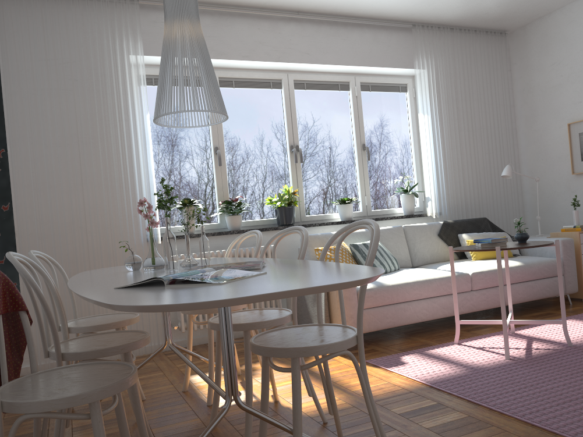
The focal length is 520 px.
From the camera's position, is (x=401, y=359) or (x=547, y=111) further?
(x=547, y=111)

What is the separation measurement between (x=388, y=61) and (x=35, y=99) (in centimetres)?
330

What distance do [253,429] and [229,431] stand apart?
0.11 metres

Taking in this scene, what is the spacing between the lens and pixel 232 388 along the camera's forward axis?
1.69 m

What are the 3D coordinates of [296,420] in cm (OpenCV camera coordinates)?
(2, 67, 169)

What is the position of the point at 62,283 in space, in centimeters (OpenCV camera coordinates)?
(-174, 49, 389)

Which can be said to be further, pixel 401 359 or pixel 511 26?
pixel 511 26

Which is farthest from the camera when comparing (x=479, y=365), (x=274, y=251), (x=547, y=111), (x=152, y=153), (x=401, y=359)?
(x=547, y=111)

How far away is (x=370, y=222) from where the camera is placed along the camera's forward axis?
196cm

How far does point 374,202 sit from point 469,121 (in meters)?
1.37

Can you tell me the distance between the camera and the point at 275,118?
5027 millimetres

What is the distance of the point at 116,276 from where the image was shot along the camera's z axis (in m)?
2.24

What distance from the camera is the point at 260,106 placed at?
4.97 m

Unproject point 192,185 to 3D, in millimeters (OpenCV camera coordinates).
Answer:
(-894, -299, 4664)

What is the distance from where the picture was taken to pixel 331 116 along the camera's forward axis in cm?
528

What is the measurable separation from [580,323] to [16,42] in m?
4.68

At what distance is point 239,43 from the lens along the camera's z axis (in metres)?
4.64

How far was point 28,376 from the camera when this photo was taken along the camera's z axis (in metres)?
1.64

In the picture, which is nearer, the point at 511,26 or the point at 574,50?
the point at 574,50

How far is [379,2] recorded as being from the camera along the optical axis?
4.79 meters

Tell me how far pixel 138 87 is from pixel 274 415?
9.39ft

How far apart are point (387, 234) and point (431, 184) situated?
94cm

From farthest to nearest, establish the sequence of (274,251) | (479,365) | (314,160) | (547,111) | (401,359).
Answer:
1. (547,111)
2. (314,160)
3. (401,359)
4. (479,365)
5. (274,251)
